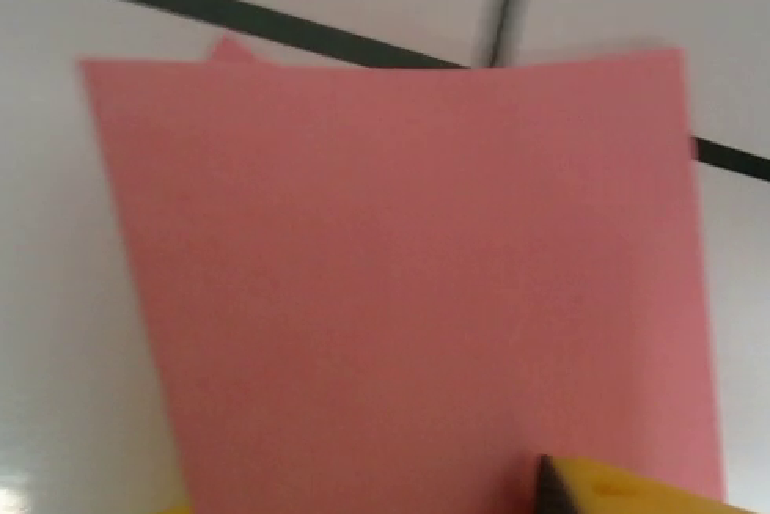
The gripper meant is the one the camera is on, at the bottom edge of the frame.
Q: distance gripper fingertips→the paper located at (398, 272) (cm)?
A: 3.4
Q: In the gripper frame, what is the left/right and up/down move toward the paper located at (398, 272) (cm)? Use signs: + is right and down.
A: [-0.6, -3.2]
